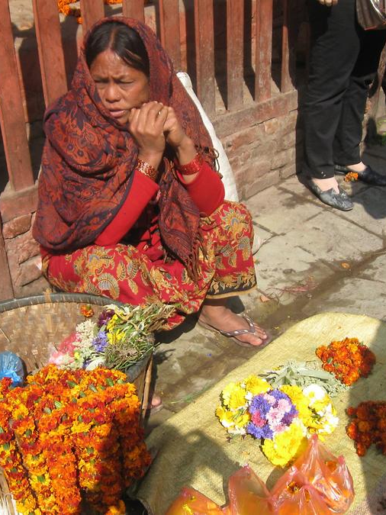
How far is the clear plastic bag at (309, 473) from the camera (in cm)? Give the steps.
Endpoints: (269, 492), (354, 492)
True size ≈ 32.1 cm
Size in pixels = 354 − 269 = 85 px
Focal length ≈ 660 px
Distance from the camera = focal length × true size ÷ size in pixels = 660 × 32.1 ÷ 85 = 249.2 cm
